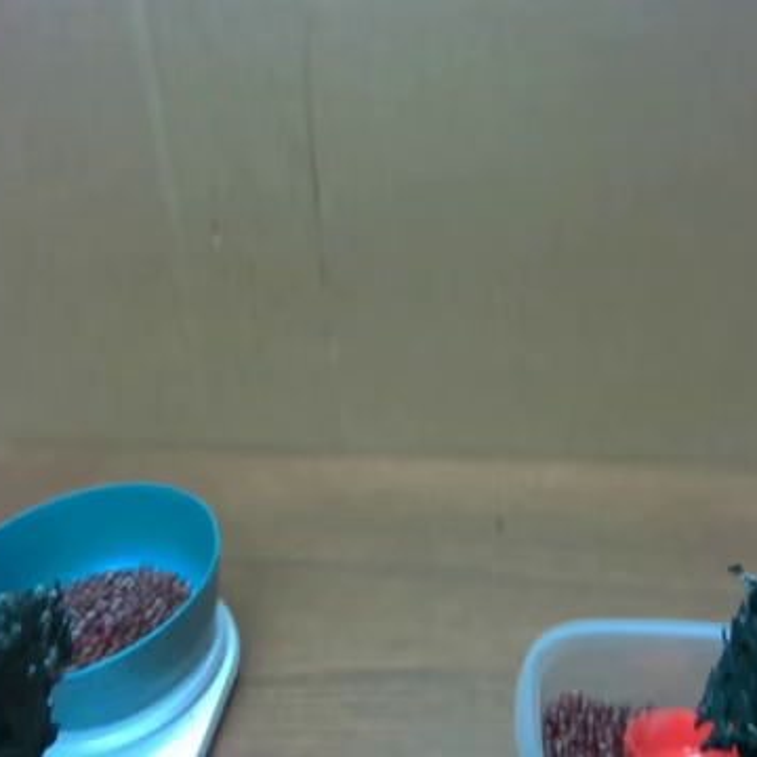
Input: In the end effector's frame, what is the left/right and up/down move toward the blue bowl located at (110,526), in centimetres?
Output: To center the blue bowl located at (110,526) on the tool axis, the gripper moves 20.5cm to the left and 22.1cm down.
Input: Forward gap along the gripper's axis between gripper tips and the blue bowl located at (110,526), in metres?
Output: The approach depth from the fingertips to the blue bowl located at (110,526) is about 0.313m.
